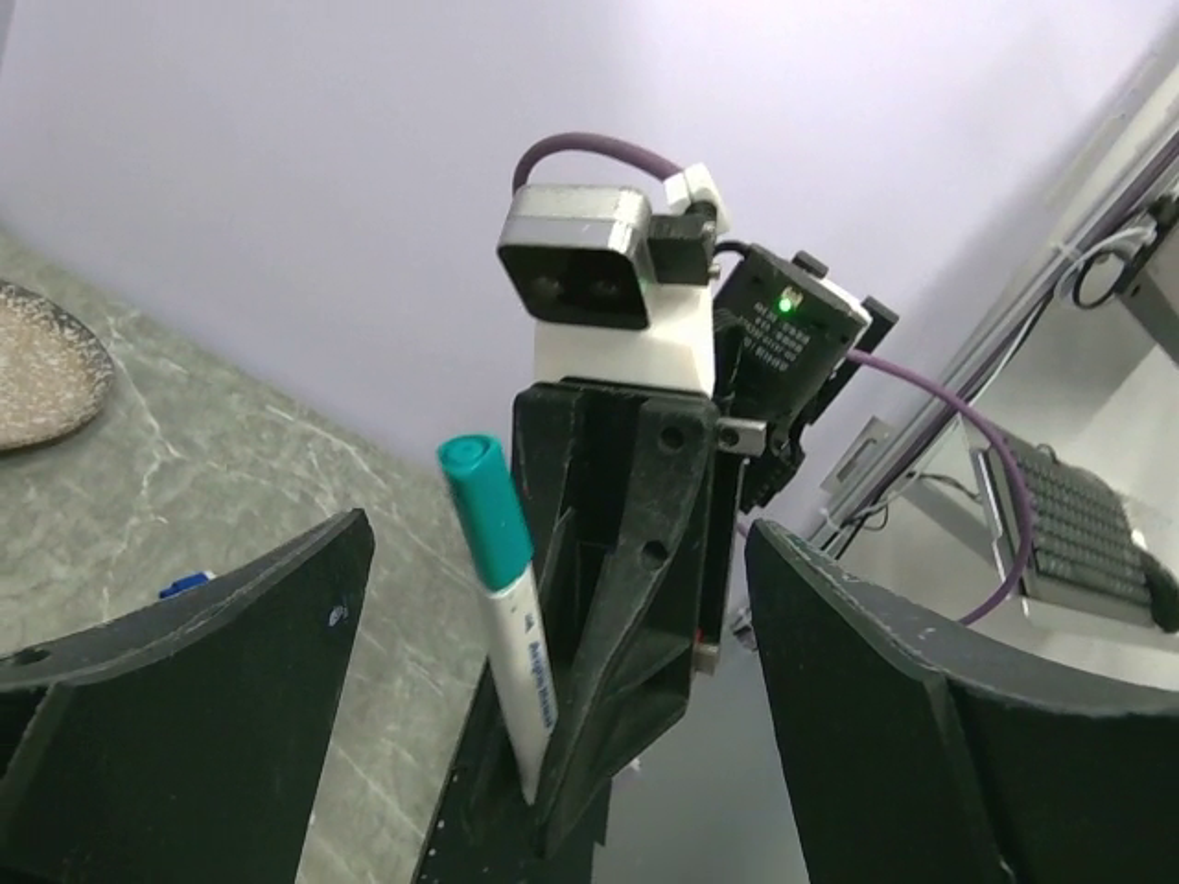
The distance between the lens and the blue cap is 13cm.
